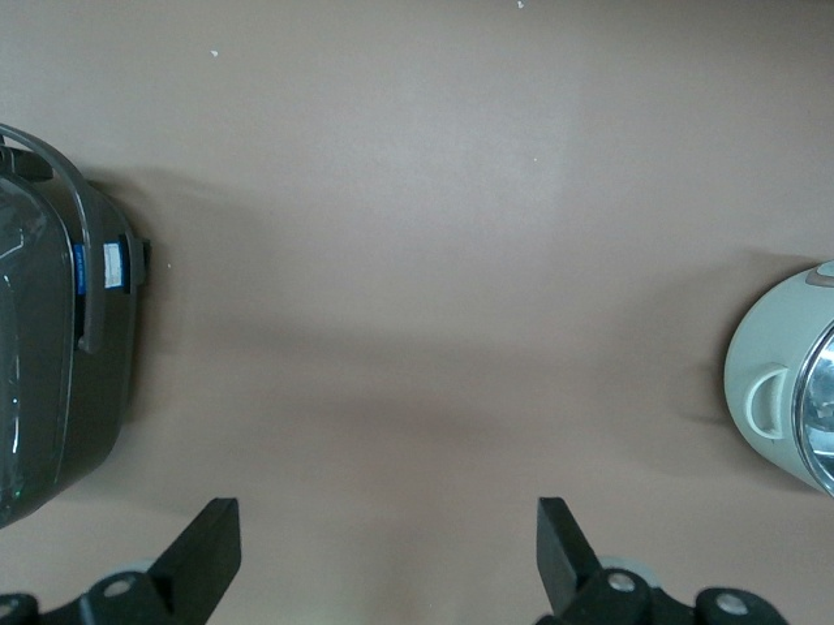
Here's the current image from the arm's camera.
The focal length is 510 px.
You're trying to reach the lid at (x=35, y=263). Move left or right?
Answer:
Left
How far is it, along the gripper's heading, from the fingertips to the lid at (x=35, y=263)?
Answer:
275 millimeters
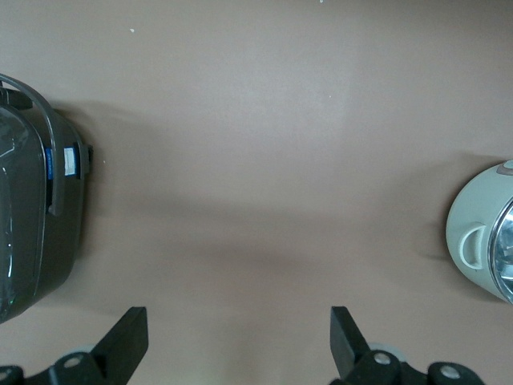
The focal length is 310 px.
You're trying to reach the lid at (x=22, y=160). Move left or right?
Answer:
Left
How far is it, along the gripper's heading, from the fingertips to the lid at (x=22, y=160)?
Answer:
274 millimeters
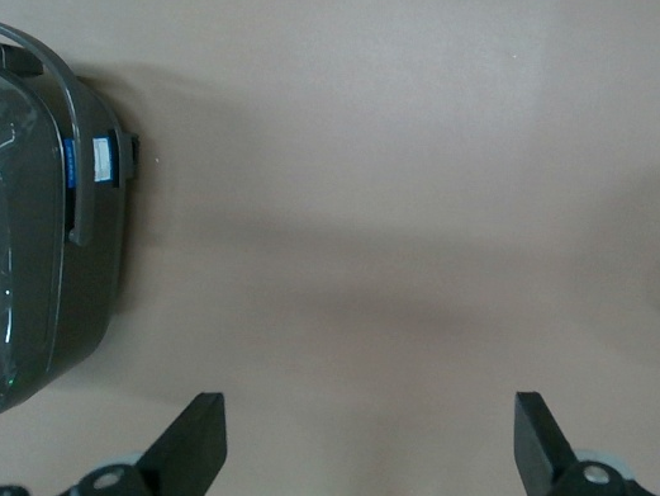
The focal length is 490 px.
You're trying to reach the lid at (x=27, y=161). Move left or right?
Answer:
Left
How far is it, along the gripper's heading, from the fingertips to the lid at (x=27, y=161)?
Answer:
273 millimeters
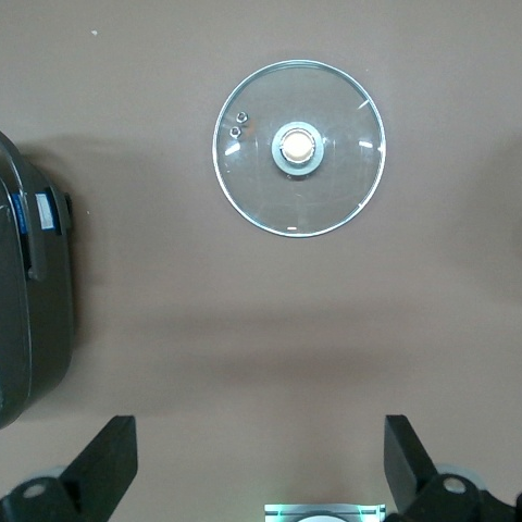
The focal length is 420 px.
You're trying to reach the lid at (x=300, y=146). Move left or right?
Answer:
Right
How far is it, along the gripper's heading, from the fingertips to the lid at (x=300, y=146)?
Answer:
409 millimeters
